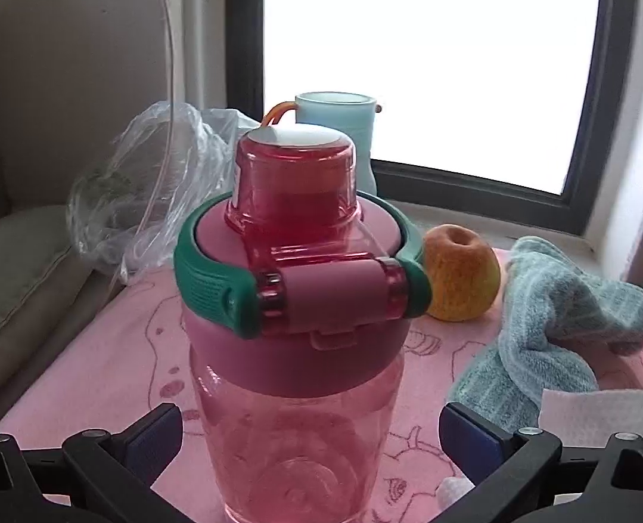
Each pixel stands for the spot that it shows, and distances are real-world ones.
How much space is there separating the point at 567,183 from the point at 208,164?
421 millimetres

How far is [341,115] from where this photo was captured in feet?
0.874

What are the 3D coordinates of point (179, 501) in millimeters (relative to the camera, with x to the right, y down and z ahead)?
(-76, 127, 202)

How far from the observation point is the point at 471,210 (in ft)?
1.746

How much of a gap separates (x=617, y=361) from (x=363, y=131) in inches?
11.17

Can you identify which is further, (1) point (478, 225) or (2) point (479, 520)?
(1) point (478, 225)

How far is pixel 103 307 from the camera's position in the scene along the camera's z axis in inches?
13.67

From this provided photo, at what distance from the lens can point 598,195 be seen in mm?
459

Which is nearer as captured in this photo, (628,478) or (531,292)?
(628,478)

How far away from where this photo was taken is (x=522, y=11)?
0.419 meters

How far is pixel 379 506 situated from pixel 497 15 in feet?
1.667

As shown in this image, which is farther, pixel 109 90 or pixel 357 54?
pixel 357 54

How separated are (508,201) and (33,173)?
65.7 cm

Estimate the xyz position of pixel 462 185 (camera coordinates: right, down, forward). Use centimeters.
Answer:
(17.4, -9.5, 52.4)

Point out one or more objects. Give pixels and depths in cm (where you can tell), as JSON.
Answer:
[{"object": "pink blanket", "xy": [118, 377], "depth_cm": 27.8}, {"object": "pink bottle", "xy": [298, 360]}, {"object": "window", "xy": [428, 32]}, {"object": "blue-green towel", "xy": [565, 313], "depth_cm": 27.0}, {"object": "pale blue bottle", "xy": [339, 121]}, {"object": "apple", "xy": [460, 274], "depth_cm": 32.3}]

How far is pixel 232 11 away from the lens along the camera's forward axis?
0.494m

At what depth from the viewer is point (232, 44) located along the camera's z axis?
1.672ft

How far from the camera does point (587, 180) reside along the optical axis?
1.506ft
